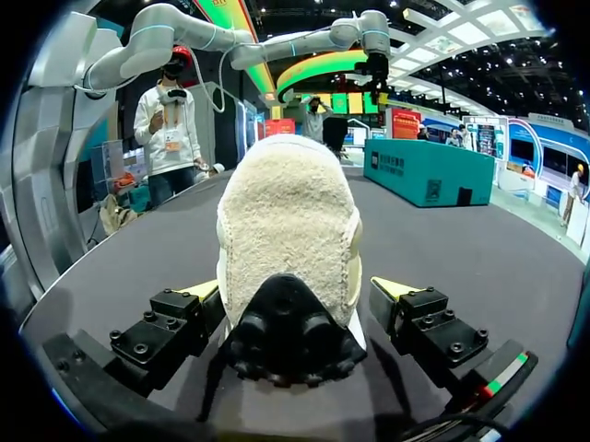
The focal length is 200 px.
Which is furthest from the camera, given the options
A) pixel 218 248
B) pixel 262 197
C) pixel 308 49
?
pixel 308 49

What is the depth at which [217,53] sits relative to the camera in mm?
3765

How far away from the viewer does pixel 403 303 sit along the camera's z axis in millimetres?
68

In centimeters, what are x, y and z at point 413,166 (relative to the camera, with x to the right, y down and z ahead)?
(24.9, -10.0, 36.7)

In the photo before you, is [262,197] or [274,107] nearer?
[262,197]

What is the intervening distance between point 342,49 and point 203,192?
724mm

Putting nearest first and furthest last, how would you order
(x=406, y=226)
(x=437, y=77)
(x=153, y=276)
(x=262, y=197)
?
(x=262, y=197) → (x=153, y=276) → (x=406, y=226) → (x=437, y=77)

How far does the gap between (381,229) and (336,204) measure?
9.34 inches

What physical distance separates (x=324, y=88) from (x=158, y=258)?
24.611 feet

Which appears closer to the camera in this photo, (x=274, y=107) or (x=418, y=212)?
(x=418, y=212)

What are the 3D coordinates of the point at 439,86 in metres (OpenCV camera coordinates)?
(5.335, -4.799, 4.824)

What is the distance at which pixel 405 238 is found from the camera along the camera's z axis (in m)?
0.242

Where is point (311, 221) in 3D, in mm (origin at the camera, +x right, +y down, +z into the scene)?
(4, 3, 61)

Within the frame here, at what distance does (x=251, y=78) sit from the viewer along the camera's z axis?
5.865 meters

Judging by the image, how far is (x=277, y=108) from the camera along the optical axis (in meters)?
6.619

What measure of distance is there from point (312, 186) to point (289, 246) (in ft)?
0.064

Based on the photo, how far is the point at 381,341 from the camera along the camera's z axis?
0.104 m

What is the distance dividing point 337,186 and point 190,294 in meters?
0.081

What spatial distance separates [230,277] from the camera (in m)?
0.059

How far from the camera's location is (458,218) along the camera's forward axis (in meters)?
0.293

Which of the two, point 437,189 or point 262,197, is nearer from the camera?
point 262,197

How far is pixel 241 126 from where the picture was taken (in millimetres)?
5995

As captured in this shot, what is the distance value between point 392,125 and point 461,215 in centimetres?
664.7
